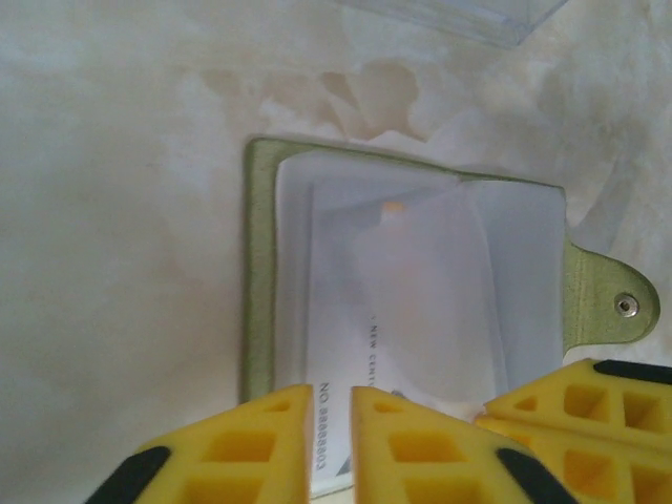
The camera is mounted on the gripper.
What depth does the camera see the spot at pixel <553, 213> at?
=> 19.1 cm.
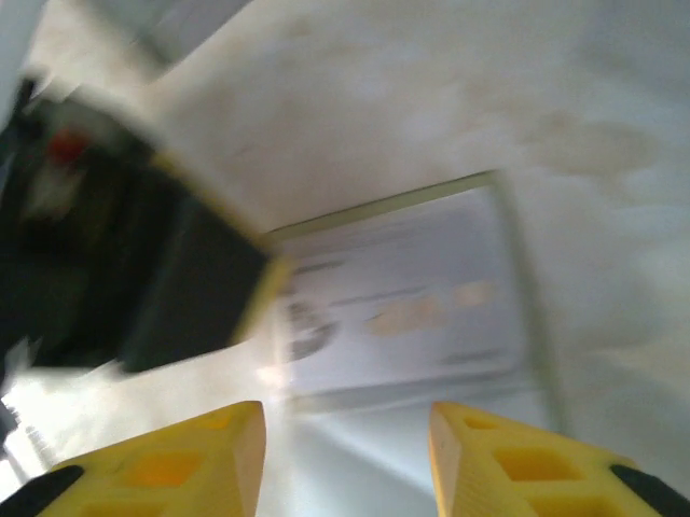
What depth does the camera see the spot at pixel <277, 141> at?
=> 20.6 cm.
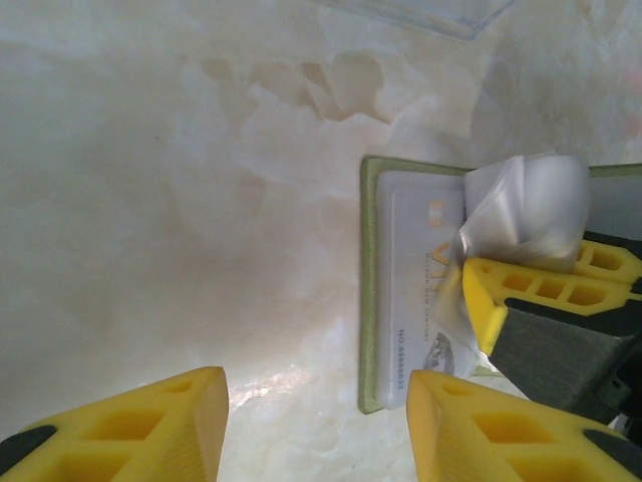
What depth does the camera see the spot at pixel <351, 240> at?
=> 15.6 cm.
